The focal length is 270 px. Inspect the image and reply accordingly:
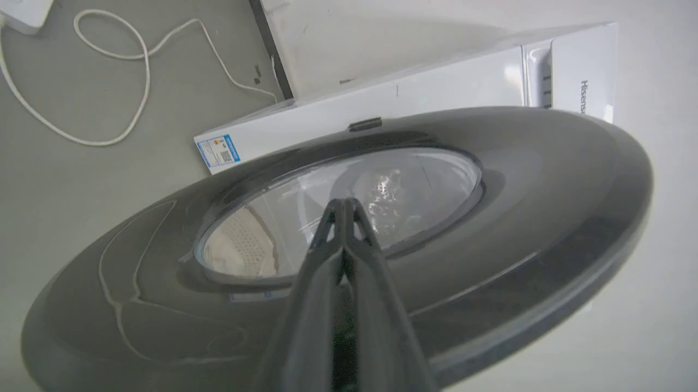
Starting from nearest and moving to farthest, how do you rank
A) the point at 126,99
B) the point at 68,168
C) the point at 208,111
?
the point at 68,168
the point at 126,99
the point at 208,111

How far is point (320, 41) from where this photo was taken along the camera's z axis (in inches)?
40.09

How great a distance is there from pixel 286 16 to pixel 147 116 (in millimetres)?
737

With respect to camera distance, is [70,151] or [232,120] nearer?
[70,151]

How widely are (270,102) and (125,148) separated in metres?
0.56

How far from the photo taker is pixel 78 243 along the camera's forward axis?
43.9 centimetres

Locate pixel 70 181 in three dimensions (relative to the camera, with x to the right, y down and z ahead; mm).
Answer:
(-497, -45, 440)

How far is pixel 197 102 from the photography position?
0.70 metres

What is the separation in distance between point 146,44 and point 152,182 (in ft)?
1.10

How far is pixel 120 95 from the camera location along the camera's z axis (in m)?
0.53

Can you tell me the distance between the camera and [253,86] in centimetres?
91.8

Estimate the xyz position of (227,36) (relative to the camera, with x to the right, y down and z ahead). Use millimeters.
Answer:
(-401, -555, 835)

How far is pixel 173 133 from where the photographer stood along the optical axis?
0.63 metres

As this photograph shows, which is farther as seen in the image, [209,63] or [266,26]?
[266,26]

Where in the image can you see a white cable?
[109,54]

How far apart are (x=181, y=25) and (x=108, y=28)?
20.8 cm

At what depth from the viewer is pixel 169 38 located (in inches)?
25.53

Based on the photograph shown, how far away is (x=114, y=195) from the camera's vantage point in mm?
502
